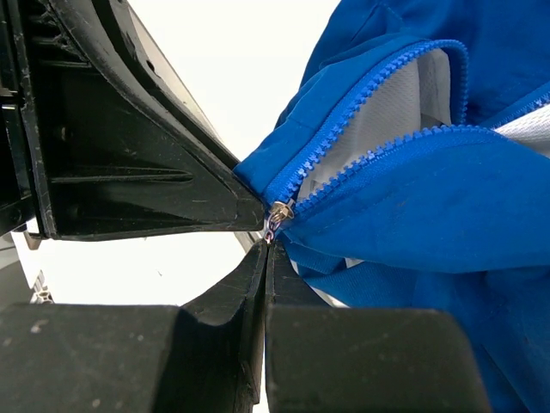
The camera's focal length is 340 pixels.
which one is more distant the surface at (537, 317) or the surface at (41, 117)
The surface at (537, 317).
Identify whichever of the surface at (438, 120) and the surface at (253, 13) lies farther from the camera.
The surface at (253, 13).
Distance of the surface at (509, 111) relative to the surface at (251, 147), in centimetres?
About 21.8 centimeters.
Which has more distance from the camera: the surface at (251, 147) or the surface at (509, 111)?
The surface at (251, 147).
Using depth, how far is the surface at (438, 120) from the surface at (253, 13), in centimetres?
About 22.9 centimeters.
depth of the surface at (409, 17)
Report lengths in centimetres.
About 20.4 centimeters.
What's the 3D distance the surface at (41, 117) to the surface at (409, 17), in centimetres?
About 20.2 centimeters.
